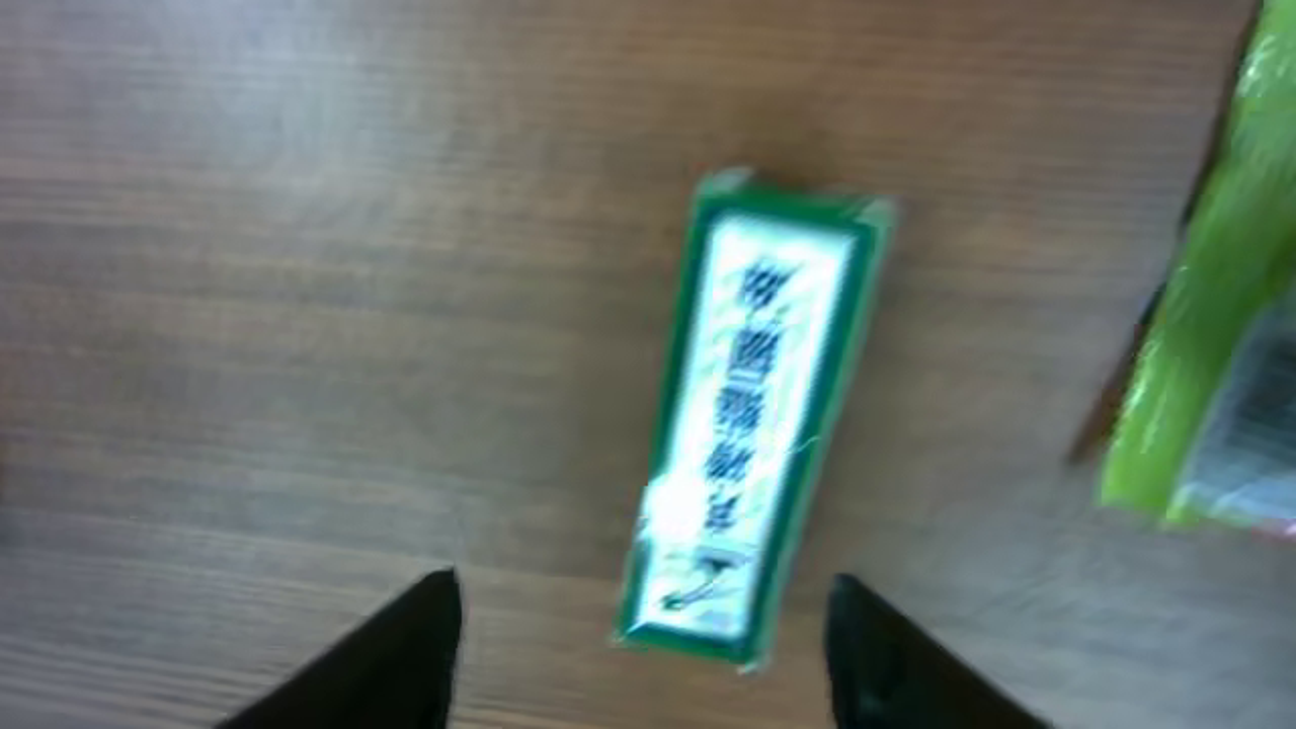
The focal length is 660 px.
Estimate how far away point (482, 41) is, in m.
0.131
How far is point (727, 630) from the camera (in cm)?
13.9
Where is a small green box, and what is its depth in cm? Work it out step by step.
Pixel: (750, 476)
Edge pixels: (660, 400), (826, 438)
Size in the image = √((826 − 660)² + (438 − 400)²) = 170 px
Real size ≈ 3.2 cm
Distance from the camera = focal length × real size / size in the image = 660 × 3.2 / 170 = 12.4 cm
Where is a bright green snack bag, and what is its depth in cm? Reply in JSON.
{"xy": [1216, 347], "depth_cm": 12.2}
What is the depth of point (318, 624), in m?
0.178
